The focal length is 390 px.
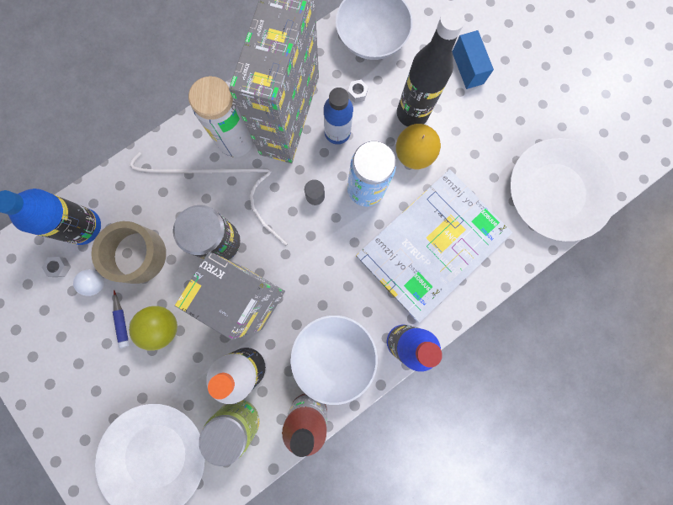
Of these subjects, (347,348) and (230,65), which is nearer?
(347,348)

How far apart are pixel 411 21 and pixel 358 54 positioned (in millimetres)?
111

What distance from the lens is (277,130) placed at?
56.0 centimetres

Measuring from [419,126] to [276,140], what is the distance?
0.23m

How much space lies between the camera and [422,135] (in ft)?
2.05

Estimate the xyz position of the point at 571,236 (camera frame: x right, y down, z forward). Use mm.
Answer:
(399, -28, 657)

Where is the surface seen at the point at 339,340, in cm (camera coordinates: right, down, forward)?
(0.5, 14.6, 64.3)

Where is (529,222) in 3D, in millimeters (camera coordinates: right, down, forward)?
(327, -51, 657)

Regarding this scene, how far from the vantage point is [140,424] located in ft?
2.02

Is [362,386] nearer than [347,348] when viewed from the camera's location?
Yes

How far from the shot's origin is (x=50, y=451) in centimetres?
61.7

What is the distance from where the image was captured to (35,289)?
652mm

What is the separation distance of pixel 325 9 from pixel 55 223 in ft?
4.09

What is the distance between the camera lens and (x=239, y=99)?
499 mm

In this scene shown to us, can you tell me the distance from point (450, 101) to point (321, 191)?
29.9cm

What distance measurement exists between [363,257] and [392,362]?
0.18 meters

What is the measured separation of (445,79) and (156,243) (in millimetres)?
514

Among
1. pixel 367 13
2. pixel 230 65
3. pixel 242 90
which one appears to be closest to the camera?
pixel 242 90

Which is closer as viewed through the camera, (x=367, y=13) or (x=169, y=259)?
(x=169, y=259)

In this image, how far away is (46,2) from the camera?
1.40m

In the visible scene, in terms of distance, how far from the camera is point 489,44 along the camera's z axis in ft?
2.38

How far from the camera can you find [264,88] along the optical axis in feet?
1.57

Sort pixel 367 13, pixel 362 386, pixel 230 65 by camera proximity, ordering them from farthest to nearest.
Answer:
pixel 230 65 → pixel 367 13 → pixel 362 386
